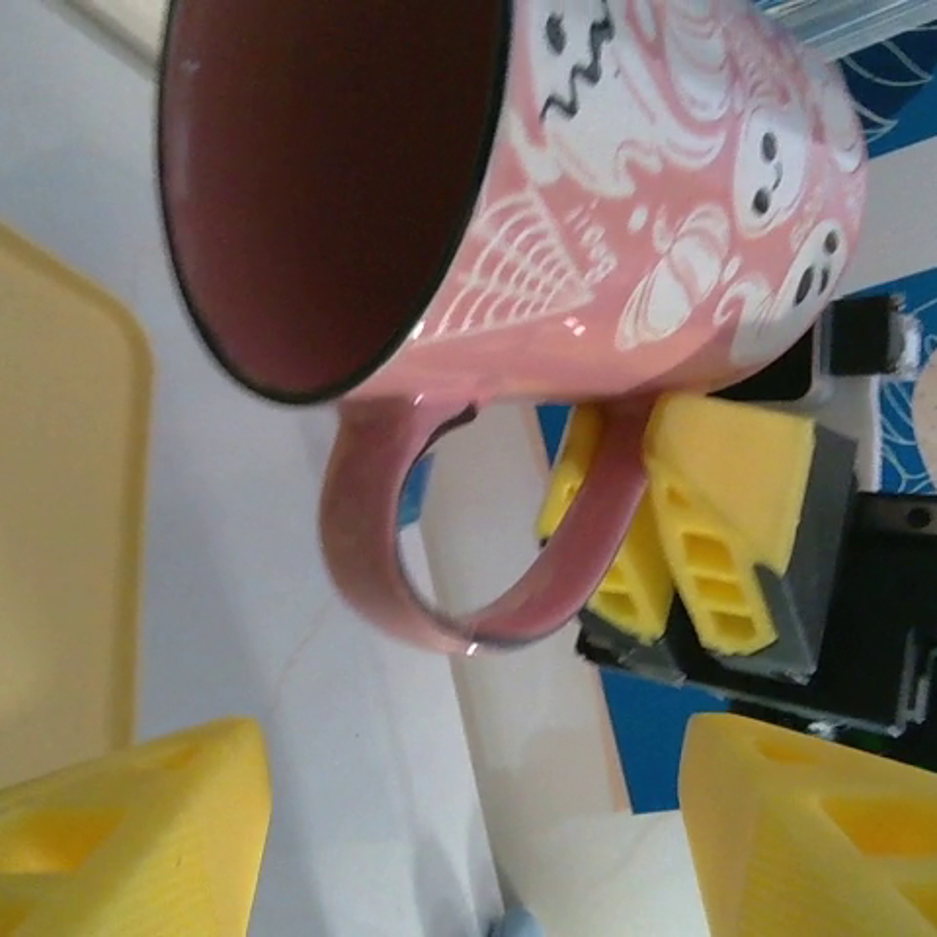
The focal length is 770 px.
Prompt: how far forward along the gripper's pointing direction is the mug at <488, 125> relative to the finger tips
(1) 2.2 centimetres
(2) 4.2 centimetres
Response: 1

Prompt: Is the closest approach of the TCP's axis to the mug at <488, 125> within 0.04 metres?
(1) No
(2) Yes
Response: 1

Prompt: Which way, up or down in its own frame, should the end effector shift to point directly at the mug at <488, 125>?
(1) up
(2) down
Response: 1

